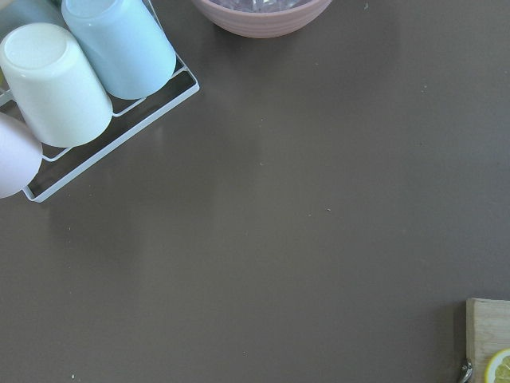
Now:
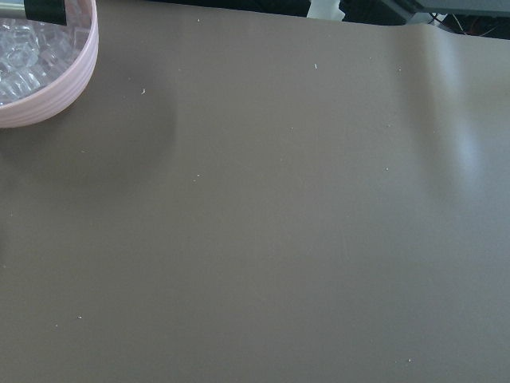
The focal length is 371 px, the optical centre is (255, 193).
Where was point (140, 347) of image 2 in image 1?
[384, 238]
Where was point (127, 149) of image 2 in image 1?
[356, 62]
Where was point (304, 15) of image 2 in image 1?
out of view
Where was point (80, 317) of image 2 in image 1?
[329, 209]
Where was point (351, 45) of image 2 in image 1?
out of view
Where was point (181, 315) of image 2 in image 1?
[418, 213]
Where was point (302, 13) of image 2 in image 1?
out of view
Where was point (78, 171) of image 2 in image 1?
[315, 82]
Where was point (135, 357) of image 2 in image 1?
[380, 246]
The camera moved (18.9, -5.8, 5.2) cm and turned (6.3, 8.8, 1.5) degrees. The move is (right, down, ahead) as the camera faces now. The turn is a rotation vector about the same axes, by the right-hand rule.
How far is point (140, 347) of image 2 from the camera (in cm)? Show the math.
In image 1: (384, 238)
Lens distortion: small
With the camera's turn undone = (384, 238) rotated by (-6.3, -8.8, -1.5) degrees = (326, 275)
Shift in x = 326 − 140 = 186 px
Pixels from centre = 326 − 255 = 71 px
Depth = (focal length × move right − pixels from centre × move ahead) / shift = (371 × 18.9 − 71 × 5.2) / 186 = (7011.9 − 369.2) / 186 = 6642.7 / 186 = 35.7 cm
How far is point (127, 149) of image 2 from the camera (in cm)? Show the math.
In image 1: (356, 62)
Lens distortion: small
With the camera's turn undone = (356, 62) rotated by (-6.3, -8.8, -1.5) degrees = (292, 108)
Shift in x = 292 − 127 = 165 px
Pixels from centre = 292 − 255 = 37 px
Depth = (focal length × move right − pixels from centre × move ahead) / shift = (371 × 18.9 − 37 × 5.2) / 165 = (7011.9 − 192.4) / 165 = 6819.5 / 165 = 41.3 cm
